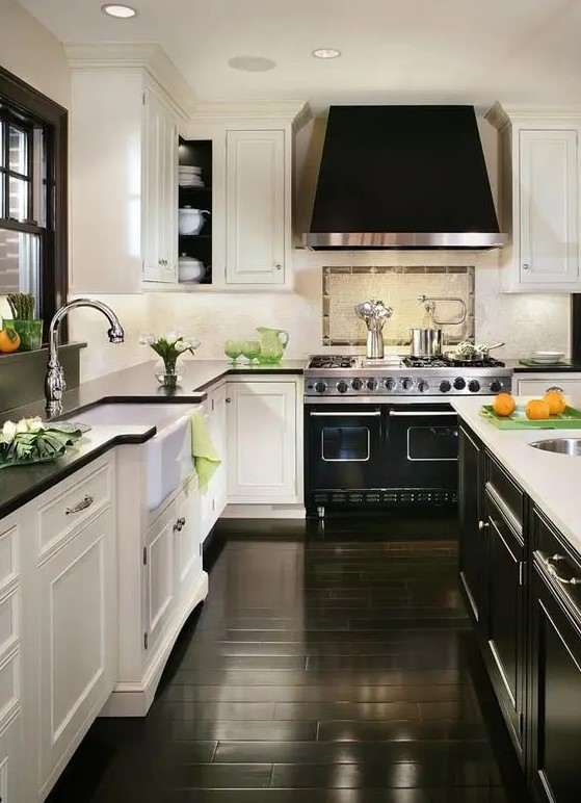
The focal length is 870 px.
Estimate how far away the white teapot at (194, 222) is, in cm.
547.3
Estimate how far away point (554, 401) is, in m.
3.172
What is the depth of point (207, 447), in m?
3.654
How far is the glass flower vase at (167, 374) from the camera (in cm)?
445.3
